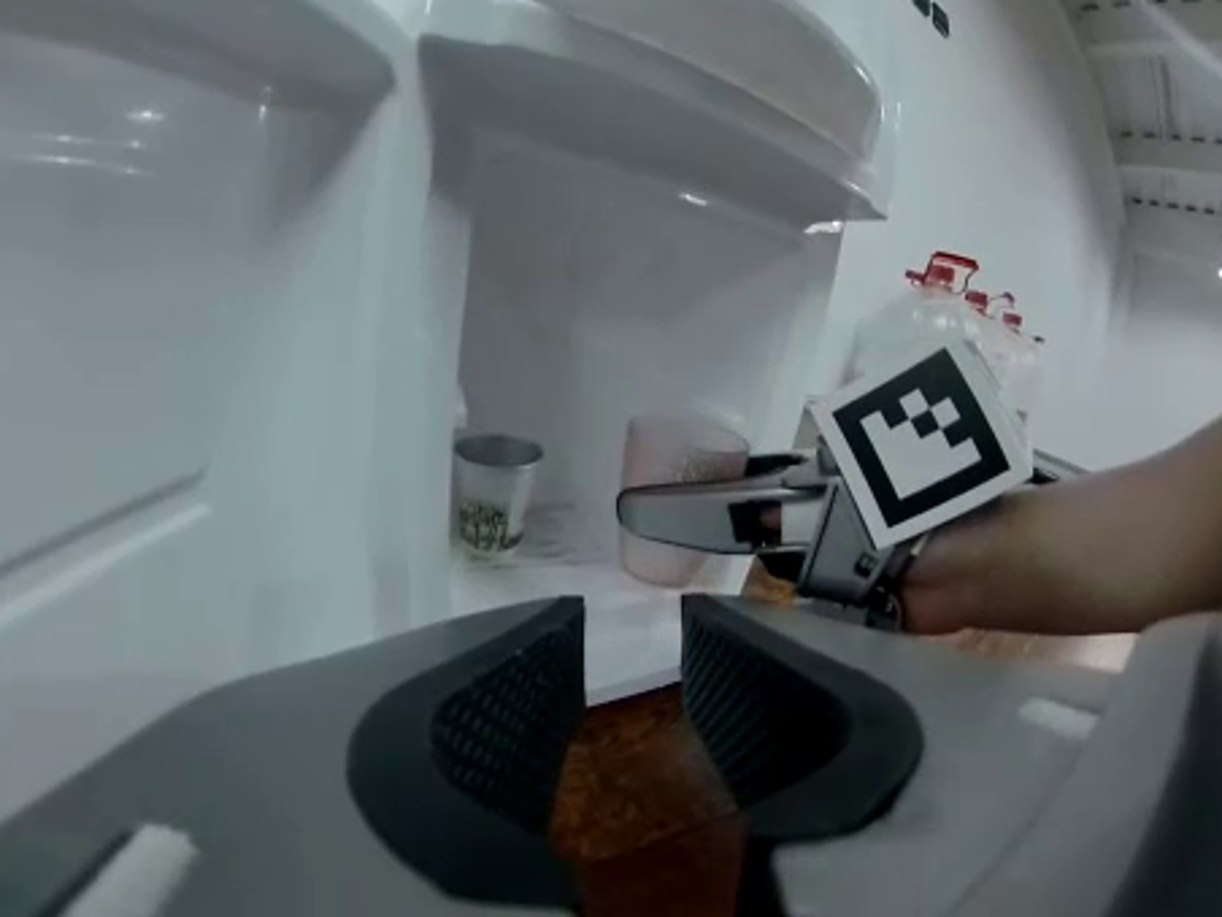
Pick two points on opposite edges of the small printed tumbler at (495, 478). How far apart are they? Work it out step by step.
Physical span ≈ 10.0 cm
Edge pixels: (491, 553), (498, 434)
Span in the image = sqrt((498 - 491)^2 + (553 - 434)^2) = 119 px
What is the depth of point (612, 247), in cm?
37.7
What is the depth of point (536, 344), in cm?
38.9
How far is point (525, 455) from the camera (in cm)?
34.6
